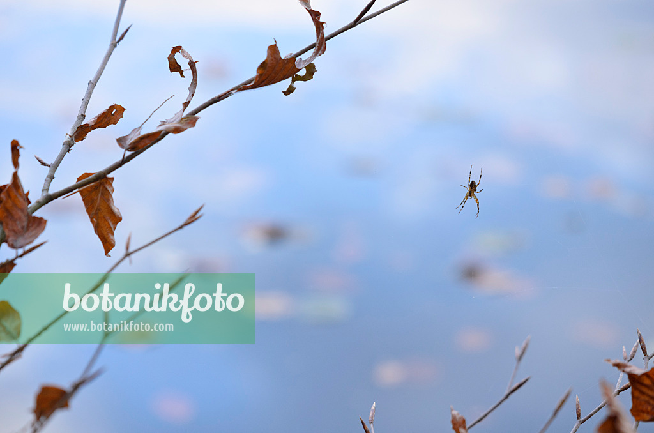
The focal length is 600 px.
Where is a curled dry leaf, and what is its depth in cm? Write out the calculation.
Position in the image: (173, 121)
Opposite edges: (134, 151), (195, 62)
Apparent size = sqrt((195 - 134)^2 + (151 - 62)^2) = 108 px
Actual size ≈ 5.8 cm
Depth = focal length * actual size / apparent size = 600 * 5.8 / 108 = 32.2 cm
